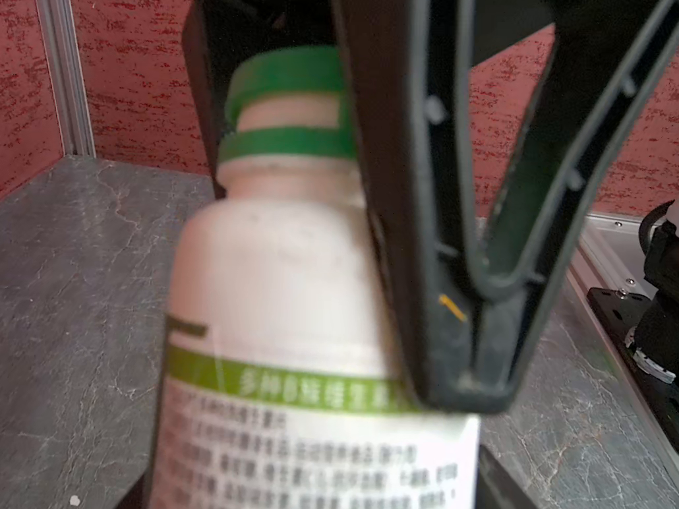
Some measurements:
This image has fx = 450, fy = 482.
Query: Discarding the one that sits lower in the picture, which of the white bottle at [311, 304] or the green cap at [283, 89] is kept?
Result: the green cap
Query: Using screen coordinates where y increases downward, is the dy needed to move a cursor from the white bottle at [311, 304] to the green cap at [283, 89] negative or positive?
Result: negative
